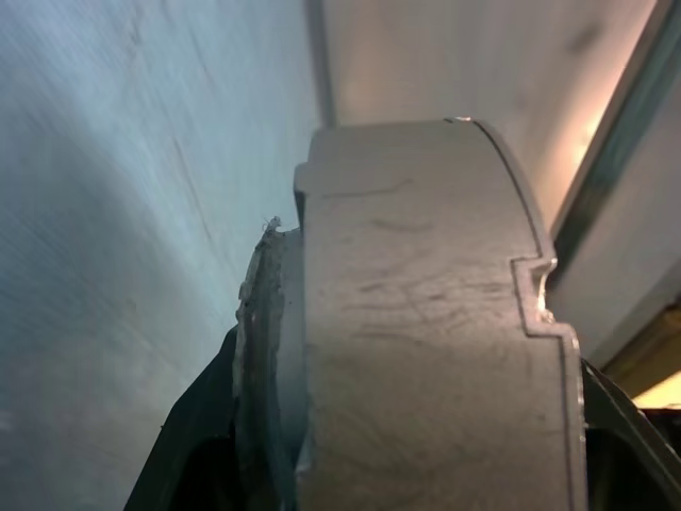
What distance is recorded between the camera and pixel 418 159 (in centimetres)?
7.2

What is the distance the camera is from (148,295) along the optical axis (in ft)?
0.493

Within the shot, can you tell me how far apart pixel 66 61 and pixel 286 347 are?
9.9 cm

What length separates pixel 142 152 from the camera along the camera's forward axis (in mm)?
150

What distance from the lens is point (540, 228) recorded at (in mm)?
65

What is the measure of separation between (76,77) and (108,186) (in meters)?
0.031

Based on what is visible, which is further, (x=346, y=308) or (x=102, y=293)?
(x=102, y=293)

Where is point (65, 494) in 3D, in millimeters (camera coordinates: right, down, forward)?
(-66, 56, 99)

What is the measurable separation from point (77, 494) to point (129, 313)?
0.172 ft

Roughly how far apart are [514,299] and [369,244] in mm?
23

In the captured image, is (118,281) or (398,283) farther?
(118,281)

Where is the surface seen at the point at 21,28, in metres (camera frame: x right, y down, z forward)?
(-0.071, -0.052, 0.092)

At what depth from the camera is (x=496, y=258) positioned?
63 mm

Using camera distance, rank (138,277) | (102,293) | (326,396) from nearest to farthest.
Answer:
(326,396)
(102,293)
(138,277)

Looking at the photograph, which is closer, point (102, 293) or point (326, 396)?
point (326, 396)

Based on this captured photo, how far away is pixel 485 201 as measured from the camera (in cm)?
6.7

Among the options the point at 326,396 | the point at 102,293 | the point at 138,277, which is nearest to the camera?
the point at 326,396

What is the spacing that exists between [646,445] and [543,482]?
2.0 cm

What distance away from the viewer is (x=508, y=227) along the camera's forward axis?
0.065 meters

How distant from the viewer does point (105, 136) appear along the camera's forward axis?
0.126 meters

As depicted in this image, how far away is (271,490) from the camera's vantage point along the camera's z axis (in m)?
0.065

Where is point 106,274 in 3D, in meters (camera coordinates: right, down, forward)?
(-0.069, 0.004, 0.124)

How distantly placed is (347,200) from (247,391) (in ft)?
0.114
